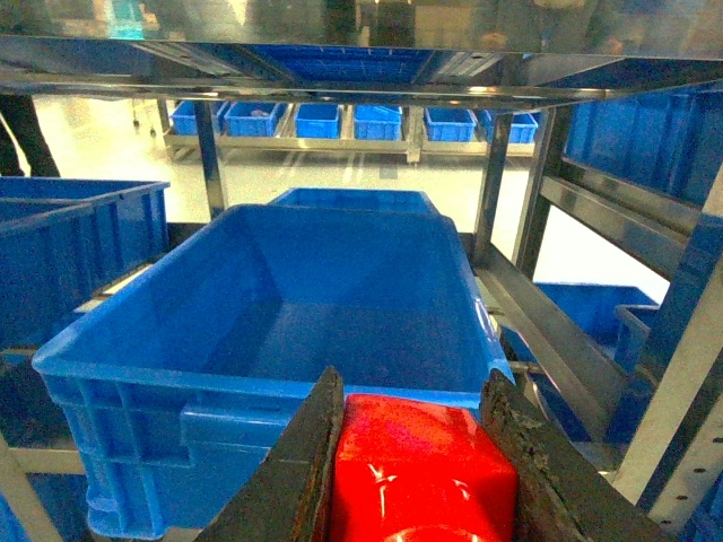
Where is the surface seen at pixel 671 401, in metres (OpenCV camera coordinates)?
(0.285, 0.111, 0.420)

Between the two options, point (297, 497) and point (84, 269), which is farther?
point (84, 269)

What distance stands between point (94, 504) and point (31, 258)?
1.506ft

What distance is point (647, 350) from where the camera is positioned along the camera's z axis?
0.435m

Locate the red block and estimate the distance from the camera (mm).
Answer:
(420, 468), 73 mm

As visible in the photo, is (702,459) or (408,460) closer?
(408,460)

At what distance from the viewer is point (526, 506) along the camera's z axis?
7.2cm

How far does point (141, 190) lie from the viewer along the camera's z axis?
39.56 inches

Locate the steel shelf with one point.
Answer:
[338, 85]

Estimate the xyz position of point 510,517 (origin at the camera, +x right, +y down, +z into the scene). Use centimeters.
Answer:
(2.4, 4.0, 7.6)

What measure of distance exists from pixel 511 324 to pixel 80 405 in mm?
683

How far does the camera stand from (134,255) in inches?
39.81

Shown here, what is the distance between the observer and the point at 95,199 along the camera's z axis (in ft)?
2.730

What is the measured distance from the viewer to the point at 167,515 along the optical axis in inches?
13.82

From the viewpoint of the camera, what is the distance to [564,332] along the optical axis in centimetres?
71.7

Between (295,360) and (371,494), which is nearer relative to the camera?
(371,494)

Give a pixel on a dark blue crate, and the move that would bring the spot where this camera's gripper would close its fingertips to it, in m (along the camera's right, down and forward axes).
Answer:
[282, 304], offset (-0.145, 0.013, 0.638)

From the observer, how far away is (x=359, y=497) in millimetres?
71

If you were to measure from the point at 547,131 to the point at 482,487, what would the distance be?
3.375 ft
